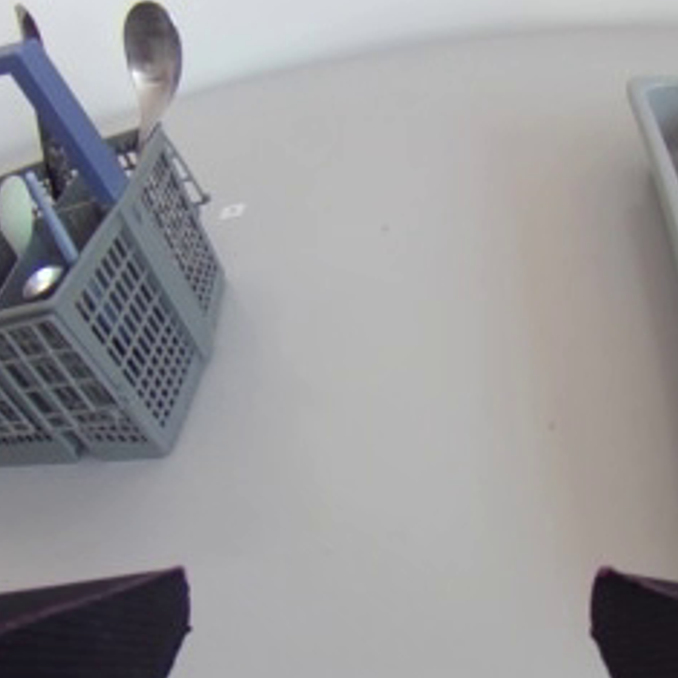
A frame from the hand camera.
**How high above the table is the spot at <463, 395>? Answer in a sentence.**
Relative to the table, the height of the spot at <463, 395> is 0.000 m.

